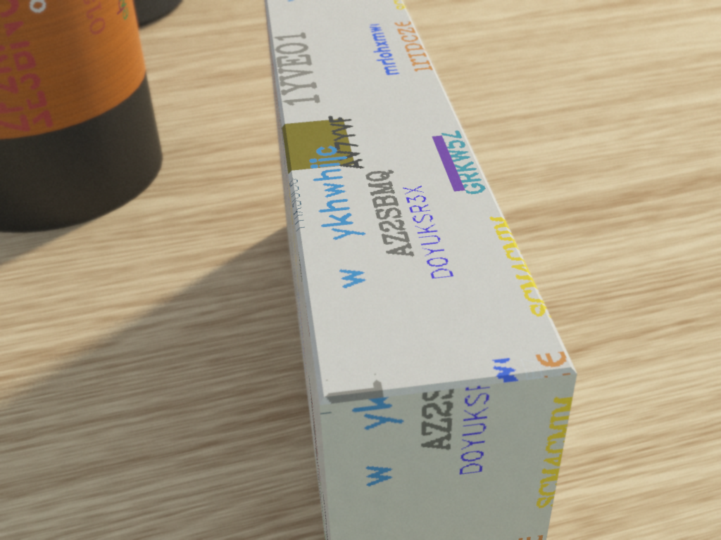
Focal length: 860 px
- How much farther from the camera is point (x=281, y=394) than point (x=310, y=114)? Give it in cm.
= 5.7
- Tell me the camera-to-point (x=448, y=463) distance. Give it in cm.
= 14.1
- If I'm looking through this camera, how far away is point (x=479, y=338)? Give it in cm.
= 13.7
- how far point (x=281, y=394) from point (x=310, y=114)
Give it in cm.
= 9.3
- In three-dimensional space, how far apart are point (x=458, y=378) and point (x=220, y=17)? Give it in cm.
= 38.8
